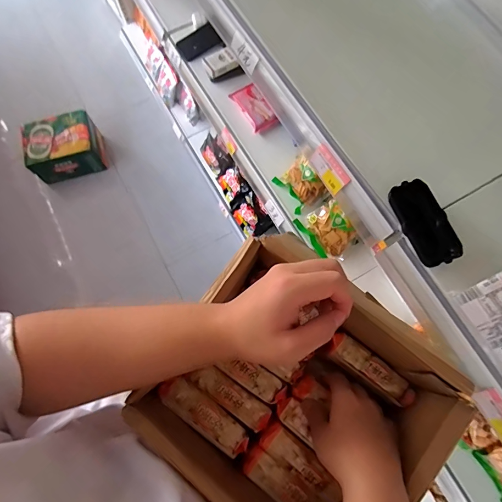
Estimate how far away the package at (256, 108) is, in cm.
97.5
